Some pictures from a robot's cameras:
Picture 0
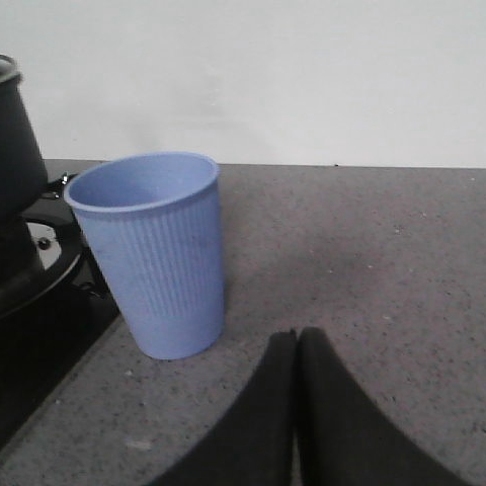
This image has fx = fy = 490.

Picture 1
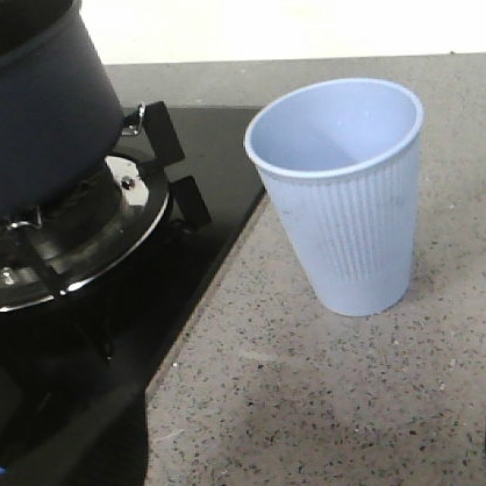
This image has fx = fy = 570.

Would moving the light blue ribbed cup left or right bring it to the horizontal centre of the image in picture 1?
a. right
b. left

b

